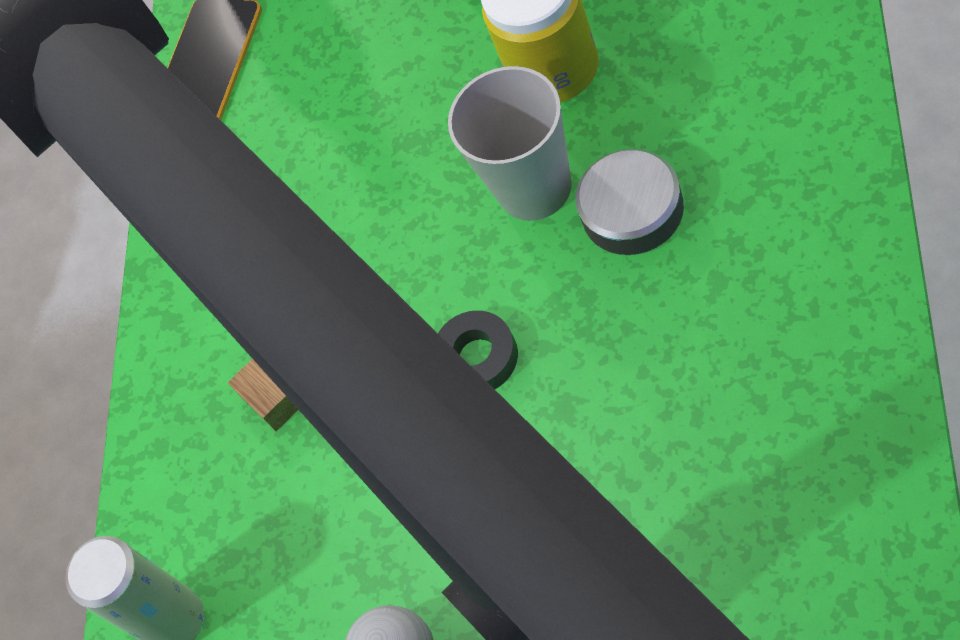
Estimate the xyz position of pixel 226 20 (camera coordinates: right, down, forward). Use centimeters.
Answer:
(-24.1, -28.5, 148.2)

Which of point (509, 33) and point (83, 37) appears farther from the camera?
point (509, 33)

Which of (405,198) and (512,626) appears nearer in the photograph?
(512,626)

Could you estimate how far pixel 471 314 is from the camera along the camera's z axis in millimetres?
1260

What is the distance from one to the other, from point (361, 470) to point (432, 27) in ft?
2.236

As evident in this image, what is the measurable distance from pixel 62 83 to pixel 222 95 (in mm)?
899

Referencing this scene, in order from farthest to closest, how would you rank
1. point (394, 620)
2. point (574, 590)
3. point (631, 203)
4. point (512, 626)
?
point (631, 203) > point (394, 620) > point (512, 626) > point (574, 590)

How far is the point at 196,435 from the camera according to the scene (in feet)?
4.251

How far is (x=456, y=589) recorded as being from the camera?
40.13 inches

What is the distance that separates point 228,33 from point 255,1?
4.2 cm

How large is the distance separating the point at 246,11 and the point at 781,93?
51.8cm

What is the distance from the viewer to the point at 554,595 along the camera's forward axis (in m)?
0.462

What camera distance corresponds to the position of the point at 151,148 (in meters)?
0.537

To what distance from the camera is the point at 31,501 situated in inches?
86.91

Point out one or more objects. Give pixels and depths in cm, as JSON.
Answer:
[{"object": "phone", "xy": [214, 48], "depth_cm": 147.0}]

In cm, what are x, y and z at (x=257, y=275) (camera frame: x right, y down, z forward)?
(-7.4, -1.5, 51.5)

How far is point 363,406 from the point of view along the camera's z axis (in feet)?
1.622

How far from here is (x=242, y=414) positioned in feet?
4.245
